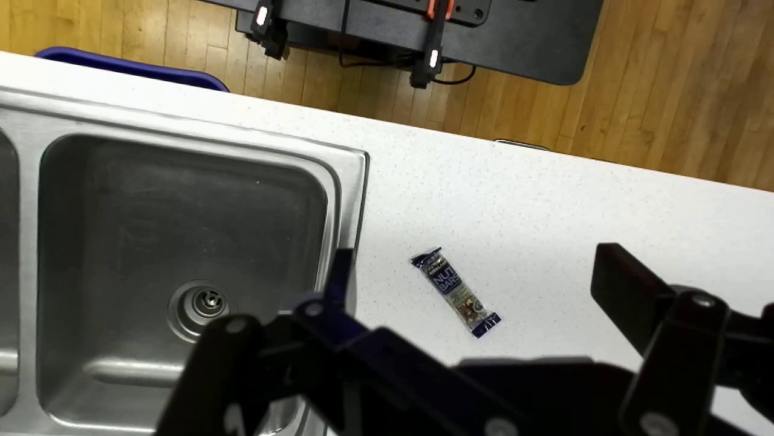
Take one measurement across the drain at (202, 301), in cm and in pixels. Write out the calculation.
Real span ≈ 10.8 cm
Edges: (170, 326), (221, 287)
Apparent span = √((221 − 170)² + (326 − 287)²) = 64 px
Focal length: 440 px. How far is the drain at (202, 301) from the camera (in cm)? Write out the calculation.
Depth = focal length × real span ÷ apparent span = 440 × 10.8 ÷ 64 = 74.2 cm
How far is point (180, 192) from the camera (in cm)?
69.7
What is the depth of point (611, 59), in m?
1.476
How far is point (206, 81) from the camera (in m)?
0.893
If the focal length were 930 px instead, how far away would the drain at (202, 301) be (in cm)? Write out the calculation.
Depth = focal length × real span ÷ apparent span = 930 × 10.8 ÷ 64 = 156.9 cm
